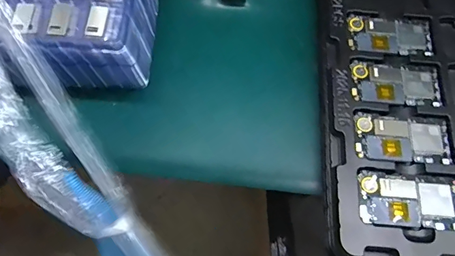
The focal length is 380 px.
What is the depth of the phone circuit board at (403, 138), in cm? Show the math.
Endpoints: (356, 135), (449, 142)
True size ≈ 12.3 cm
Size in pixels = √((449 - 356)² + (142 - 135)²) = 93 px
Depth = focal length × true size / size in pixels = 380 × 12.3 / 93 = 50.3 cm
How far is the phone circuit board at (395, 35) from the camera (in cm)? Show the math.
Endpoints: (350, 33), (431, 39)
True size ≈ 12.2 cm
Size in pixels = √((431 - 350)² + (39 - 33)²) = 81 px
Depth = focal length × true size / size in pixels = 380 × 12.2 / 81 = 57.2 cm
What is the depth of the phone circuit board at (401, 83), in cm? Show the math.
Endpoints: (354, 81), (439, 87)
True size ≈ 12.1 cm
Size in pixels = √((439 - 354)² + (87 - 81)²) = 85 px
Depth = focal length × true size / size in pixels = 380 × 12.1 / 85 = 54.1 cm
